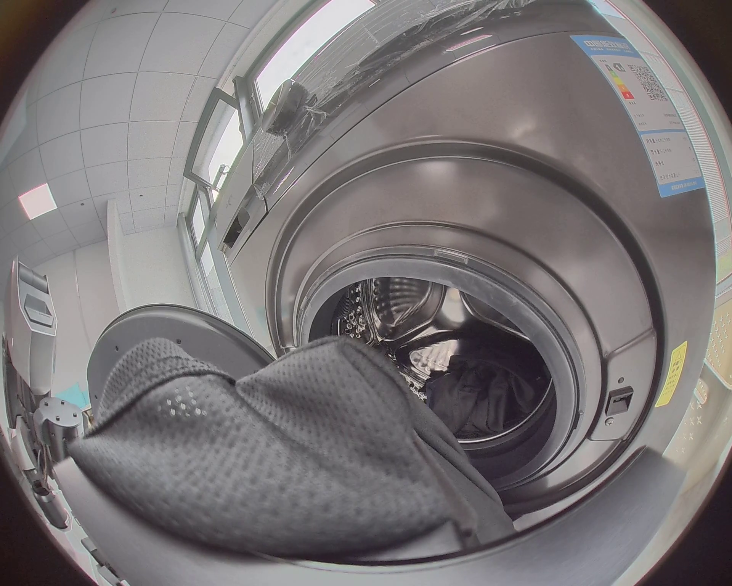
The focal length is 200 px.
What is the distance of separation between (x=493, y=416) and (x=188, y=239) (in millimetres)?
4106

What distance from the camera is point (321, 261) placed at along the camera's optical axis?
0.192 meters

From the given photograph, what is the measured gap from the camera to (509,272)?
10.4 cm

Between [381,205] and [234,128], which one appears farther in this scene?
[234,128]

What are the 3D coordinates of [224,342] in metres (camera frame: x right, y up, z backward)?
(-0.207, -0.072, -0.245)

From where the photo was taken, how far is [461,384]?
0.987ft

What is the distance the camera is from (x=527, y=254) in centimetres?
9.5

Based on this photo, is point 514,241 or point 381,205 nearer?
point 514,241

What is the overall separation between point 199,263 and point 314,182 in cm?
366.0

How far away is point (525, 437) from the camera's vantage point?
159 mm

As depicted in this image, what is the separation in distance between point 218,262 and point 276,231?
8.139ft

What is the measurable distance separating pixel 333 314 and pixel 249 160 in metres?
0.238

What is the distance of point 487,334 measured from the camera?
0.373 m

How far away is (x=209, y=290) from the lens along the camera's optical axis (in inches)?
102.55

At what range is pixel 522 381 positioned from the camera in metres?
0.225

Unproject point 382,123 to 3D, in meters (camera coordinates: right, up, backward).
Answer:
(0.010, 0.114, -0.108)

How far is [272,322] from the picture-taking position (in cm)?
29.2

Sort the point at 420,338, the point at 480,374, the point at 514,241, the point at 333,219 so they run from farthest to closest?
1. the point at 420,338
2. the point at 480,374
3. the point at 333,219
4. the point at 514,241

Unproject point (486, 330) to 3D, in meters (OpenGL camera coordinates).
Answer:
(0.249, -0.080, -0.372)

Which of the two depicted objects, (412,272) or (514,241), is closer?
(514,241)

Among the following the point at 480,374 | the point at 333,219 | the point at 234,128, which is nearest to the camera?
the point at 333,219

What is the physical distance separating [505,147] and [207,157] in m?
3.015

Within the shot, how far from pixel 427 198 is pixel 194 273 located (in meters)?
3.747
